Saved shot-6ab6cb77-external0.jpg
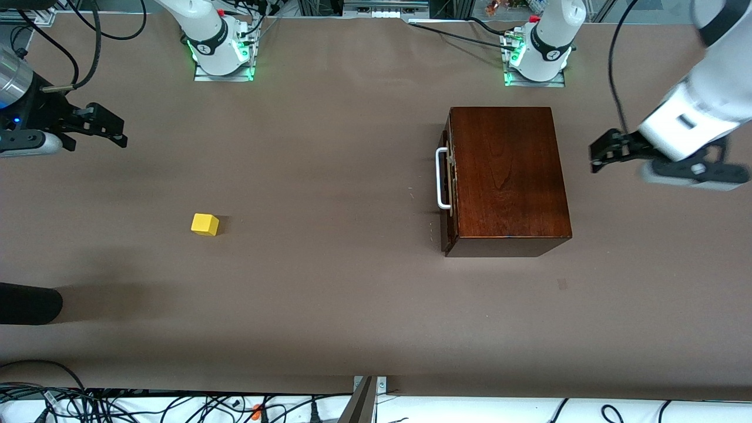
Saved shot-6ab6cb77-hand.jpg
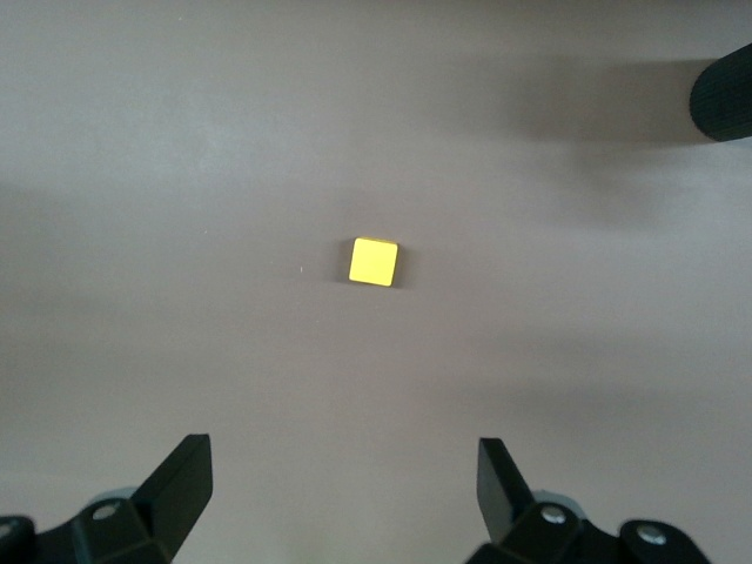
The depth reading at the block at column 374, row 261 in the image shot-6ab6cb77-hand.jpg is 0.535 m.
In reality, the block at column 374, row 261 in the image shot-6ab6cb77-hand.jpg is 0.051 m wide.
